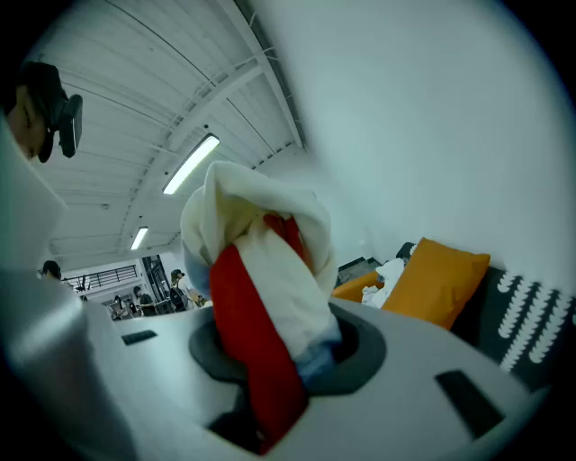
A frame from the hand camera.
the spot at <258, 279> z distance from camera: 6.4 cm.
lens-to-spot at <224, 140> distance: 205.3 cm.
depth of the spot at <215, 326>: 6.1 cm.
